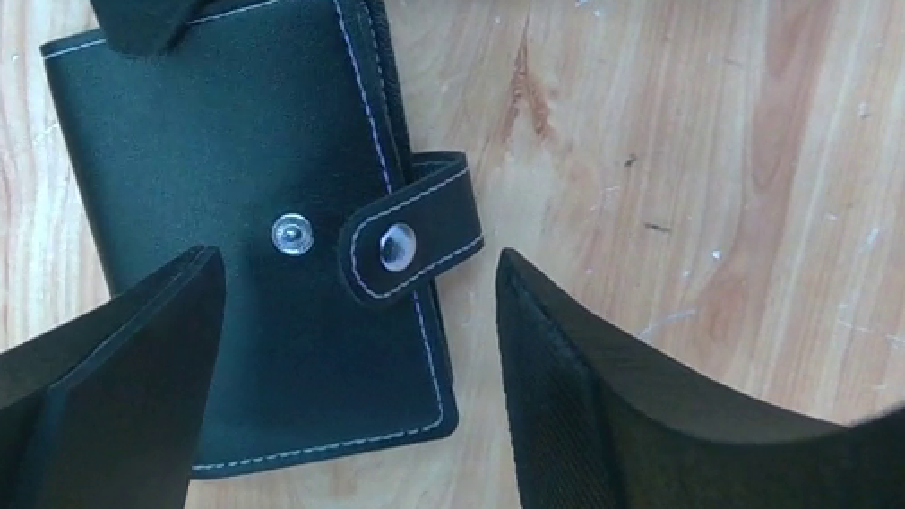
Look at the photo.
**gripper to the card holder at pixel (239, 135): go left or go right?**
Left

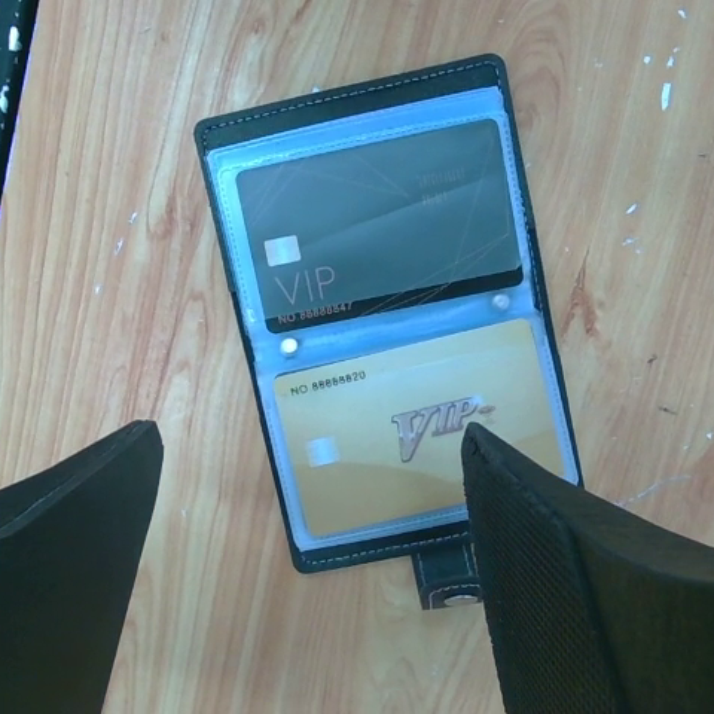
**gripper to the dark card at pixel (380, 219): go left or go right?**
Right

